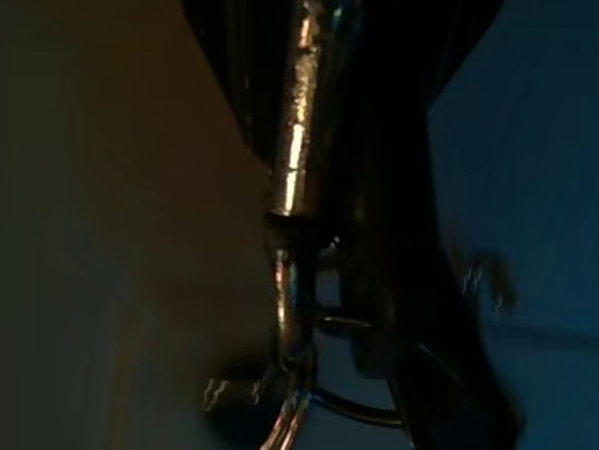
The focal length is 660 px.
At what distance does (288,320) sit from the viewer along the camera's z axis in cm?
8.1

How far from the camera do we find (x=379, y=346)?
0.076 metres

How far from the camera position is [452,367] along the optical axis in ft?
0.257

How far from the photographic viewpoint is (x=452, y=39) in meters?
0.077

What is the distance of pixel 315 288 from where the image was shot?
78mm

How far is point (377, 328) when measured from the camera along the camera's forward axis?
0.074 m

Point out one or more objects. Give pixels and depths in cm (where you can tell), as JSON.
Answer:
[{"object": "ring", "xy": [364, 413]}, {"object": "silver carabiner", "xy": [288, 296], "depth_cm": 7.9}]

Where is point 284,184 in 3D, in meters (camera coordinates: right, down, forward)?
(-0.002, -0.004, 0.072)

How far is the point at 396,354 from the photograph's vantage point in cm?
7.6

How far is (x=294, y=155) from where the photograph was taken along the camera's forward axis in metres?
0.068
